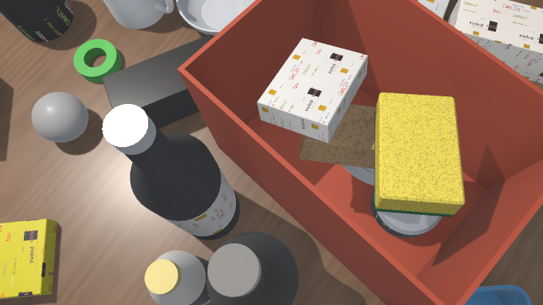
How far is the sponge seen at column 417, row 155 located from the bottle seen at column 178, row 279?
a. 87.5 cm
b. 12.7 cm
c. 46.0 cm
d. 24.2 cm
d. 24.2 cm
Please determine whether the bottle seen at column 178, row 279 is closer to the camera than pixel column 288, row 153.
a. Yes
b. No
a. Yes
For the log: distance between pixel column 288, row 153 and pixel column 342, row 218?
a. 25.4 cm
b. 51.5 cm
a. 25.4 cm
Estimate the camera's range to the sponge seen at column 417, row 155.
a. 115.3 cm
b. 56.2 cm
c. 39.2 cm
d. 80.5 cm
c. 39.2 cm
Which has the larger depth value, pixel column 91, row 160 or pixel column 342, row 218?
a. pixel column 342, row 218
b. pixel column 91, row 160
b. pixel column 91, row 160
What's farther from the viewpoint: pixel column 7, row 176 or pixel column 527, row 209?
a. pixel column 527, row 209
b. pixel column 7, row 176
b. pixel column 7, row 176
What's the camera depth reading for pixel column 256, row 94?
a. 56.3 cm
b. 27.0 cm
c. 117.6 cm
a. 56.3 cm
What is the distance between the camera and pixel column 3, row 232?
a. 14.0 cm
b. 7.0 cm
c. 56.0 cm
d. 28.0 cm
c. 56.0 cm
